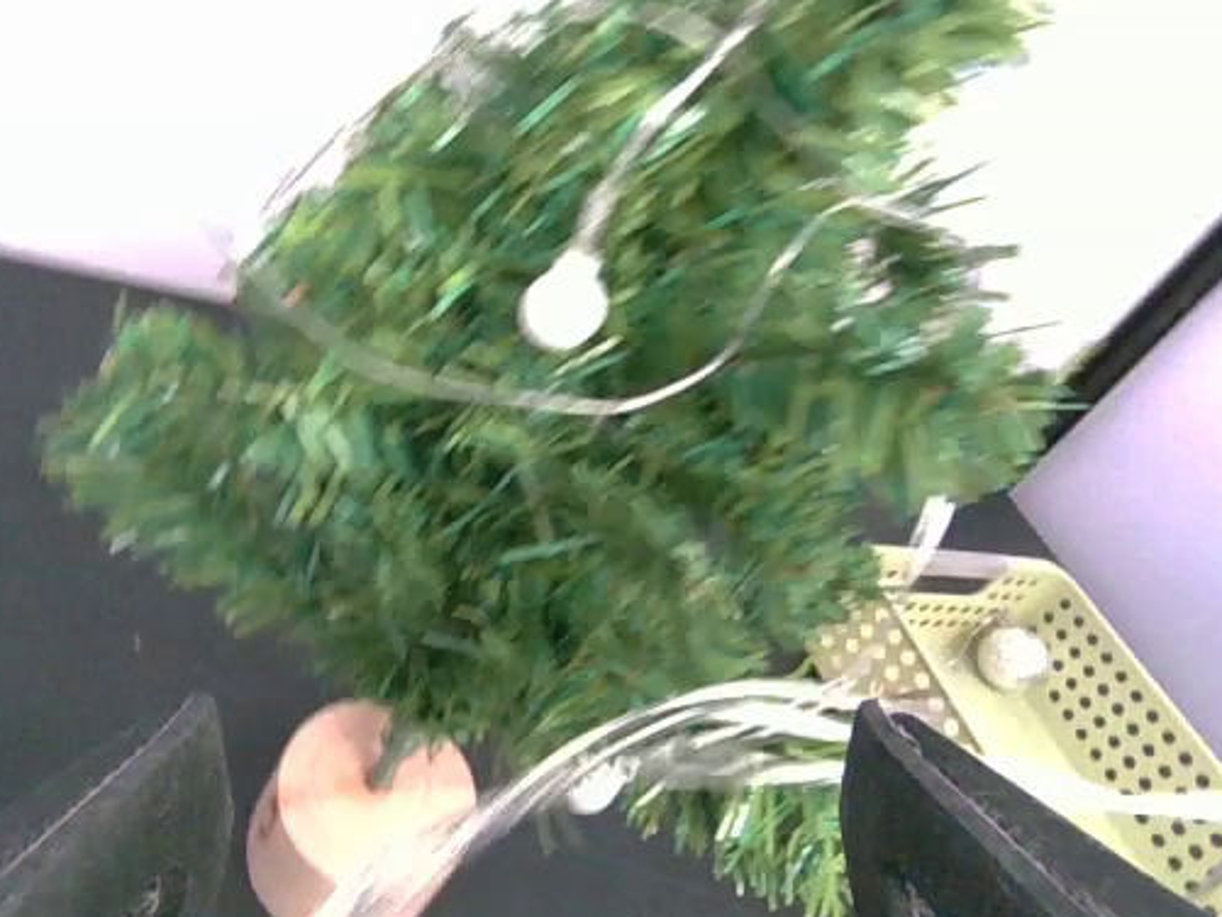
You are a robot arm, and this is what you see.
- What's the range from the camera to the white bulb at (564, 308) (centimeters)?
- 18.6 cm
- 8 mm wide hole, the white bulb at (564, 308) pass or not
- no
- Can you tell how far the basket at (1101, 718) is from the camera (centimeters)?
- 64.1 cm
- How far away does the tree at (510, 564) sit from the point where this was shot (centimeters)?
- 21.2 cm
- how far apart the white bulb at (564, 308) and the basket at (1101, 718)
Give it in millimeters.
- 631 mm
